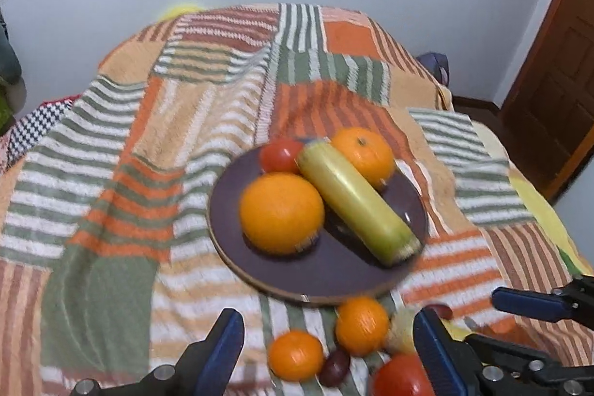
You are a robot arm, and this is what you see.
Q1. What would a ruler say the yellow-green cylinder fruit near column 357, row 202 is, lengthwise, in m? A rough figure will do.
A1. 0.11 m

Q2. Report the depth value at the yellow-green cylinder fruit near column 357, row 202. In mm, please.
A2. 218 mm

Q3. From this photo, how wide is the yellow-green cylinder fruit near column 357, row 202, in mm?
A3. 34 mm

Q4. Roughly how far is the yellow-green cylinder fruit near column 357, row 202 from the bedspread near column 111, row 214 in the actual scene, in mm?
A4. 210 mm

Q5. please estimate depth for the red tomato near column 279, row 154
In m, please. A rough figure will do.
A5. 0.24 m

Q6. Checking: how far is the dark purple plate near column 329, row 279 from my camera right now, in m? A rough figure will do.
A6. 0.21 m

